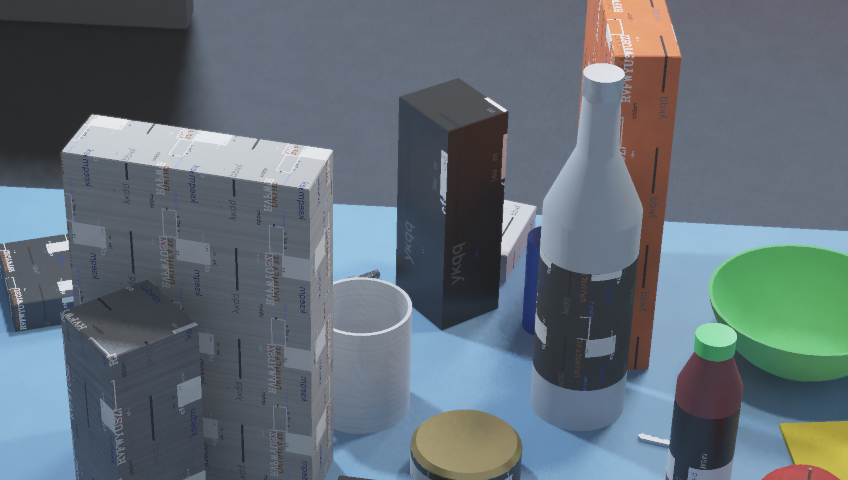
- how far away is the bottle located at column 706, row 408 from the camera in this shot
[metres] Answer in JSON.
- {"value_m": 1.43}
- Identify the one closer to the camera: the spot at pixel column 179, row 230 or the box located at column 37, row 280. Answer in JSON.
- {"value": "spot at pixel column 179, row 230"}
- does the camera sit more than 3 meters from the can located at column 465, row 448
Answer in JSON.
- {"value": false}
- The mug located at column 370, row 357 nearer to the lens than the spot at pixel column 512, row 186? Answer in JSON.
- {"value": true}
